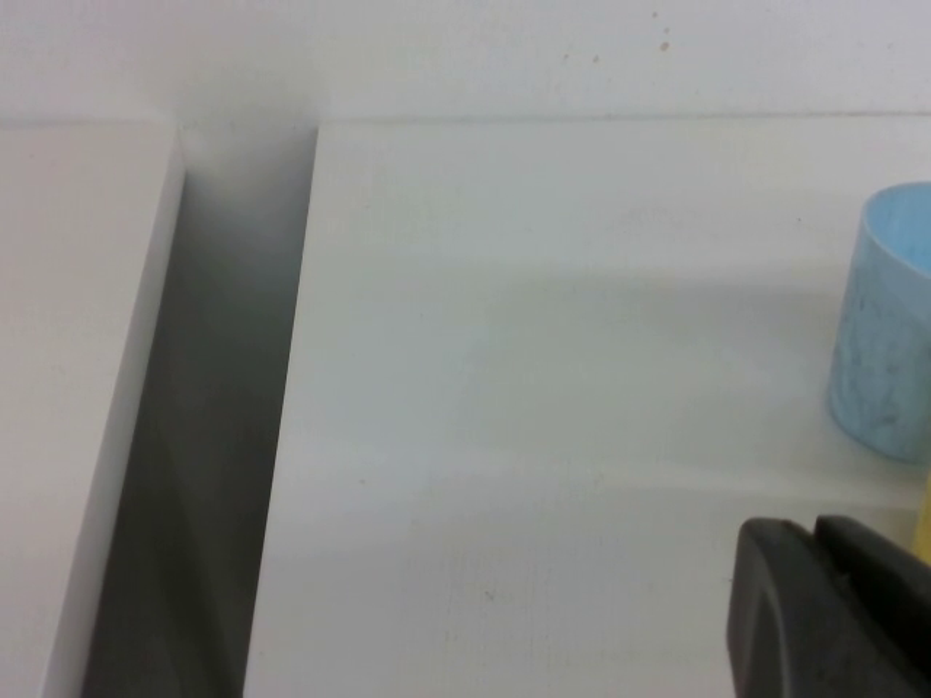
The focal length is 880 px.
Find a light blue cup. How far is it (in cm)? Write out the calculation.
Location: (888, 327)
Edge pixels: (879, 192), (879, 451)
Span in pixels = 451 − 192 = 259 px
Real span ≈ 9.8 cm
Depth = focal length × real span / span in pixels = 880 × 9.8 / 259 = 33.3 cm
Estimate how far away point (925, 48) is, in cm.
57.4
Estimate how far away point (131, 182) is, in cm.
51.4
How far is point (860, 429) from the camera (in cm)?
34.1
